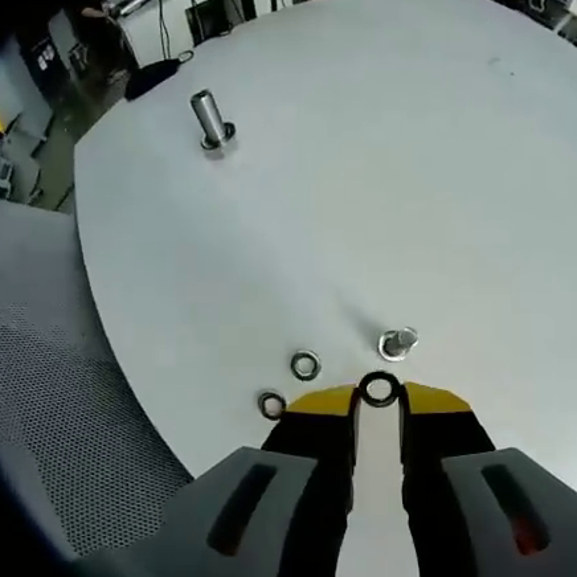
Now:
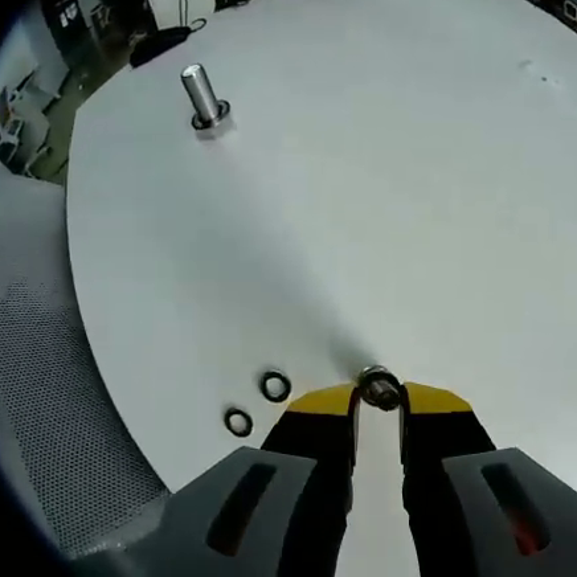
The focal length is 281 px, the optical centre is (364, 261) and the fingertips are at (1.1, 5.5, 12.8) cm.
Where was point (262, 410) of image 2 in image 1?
[294, 389]
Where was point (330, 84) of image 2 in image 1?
[323, 99]
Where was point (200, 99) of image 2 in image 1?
[208, 122]
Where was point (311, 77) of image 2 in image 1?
[305, 95]
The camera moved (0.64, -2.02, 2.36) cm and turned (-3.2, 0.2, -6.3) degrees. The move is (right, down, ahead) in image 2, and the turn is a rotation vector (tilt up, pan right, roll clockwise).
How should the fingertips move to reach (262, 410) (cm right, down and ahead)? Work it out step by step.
Same point in image 1: (294, 389)
Lens distortion: too large to triangulate
Depth by eye ≈ 14.2 cm
Right of the camera ≈ -6.1 cm
Down from the camera ≈ 8.9 cm
From the fingertips = (right, down, depth) - fingertips = (-6.1, 8.9, 14.2) - (1.1, 5.5, 12.8) = (-7.2, 3.4, 1.4) cm
If I closed now, would that point be between the fingertips? no
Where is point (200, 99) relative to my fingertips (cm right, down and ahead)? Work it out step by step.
Same point in image 1: (208, 122)
Lens distortion: too large to triangulate
Depth by eye ≈ 15.8 cm
Right of the camera ≈ -12.4 cm
Down from the camera ≈ -12.2 cm
From the fingertips = (right, down, depth) - fingertips = (-12.4, -12.2, 15.8) - (1.1, 5.5, 12.8) = (-13.5, -17.7, 3.0) cm
If I closed now, would that point be between the fingertips? no
